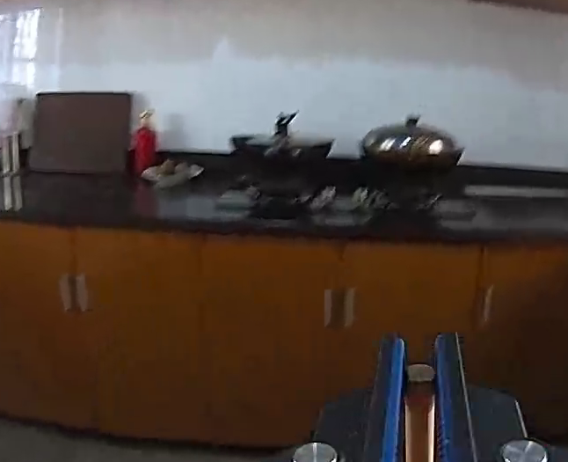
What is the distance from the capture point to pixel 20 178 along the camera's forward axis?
1.83 m

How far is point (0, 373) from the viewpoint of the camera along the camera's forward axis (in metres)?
1.59

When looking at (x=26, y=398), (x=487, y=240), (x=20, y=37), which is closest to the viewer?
(x=487, y=240)

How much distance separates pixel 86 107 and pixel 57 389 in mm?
969

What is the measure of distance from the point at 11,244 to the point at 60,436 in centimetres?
64.0

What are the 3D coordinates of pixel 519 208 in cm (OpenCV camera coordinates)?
(73.2, -7.1, 158.8)

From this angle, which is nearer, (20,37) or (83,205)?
(83,205)

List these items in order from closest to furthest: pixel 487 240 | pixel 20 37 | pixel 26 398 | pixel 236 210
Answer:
1. pixel 487 240
2. pixel 236 210
3. pixel 26 398
4. pixel 20 37

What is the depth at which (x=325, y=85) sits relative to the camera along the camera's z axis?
1845mm

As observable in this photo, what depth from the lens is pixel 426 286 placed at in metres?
1.40

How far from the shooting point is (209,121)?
1905 mm

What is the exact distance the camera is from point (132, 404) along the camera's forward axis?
61.59 inches

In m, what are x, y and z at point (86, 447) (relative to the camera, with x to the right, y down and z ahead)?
(-0.667, 0.676, 1.573)

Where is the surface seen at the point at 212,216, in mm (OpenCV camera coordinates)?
(-189, -36, 1420)

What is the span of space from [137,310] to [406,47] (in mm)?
1237

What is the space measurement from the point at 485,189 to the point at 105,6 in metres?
1.57

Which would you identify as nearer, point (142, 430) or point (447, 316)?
point (447, 316)

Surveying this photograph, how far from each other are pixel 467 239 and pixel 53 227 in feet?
3.73

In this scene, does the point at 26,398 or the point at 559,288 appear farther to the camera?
the point at 26,398

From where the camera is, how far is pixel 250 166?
5.188 feet

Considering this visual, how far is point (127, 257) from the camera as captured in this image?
4.720 feet

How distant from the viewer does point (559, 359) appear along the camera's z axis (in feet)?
4.71

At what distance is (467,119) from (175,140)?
1055 mm
